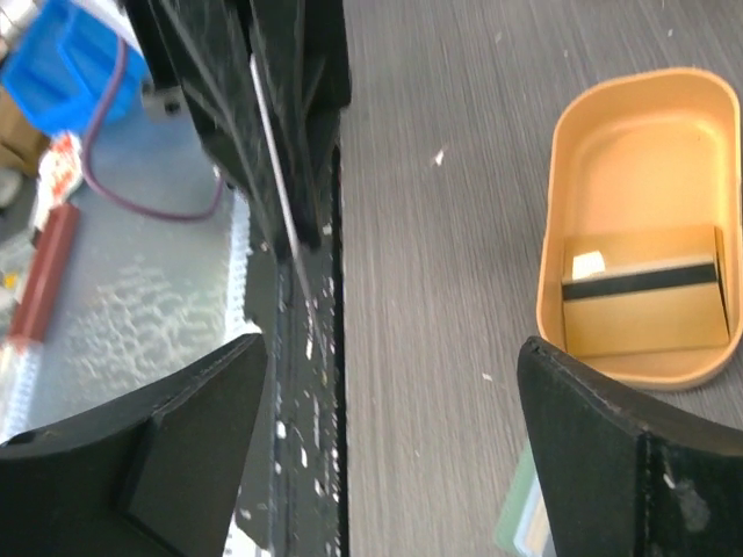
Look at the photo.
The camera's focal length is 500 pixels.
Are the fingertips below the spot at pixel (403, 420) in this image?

No.

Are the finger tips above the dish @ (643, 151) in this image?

No.

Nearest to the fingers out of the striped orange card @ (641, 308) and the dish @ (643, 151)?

Closer one's the striped orange card.

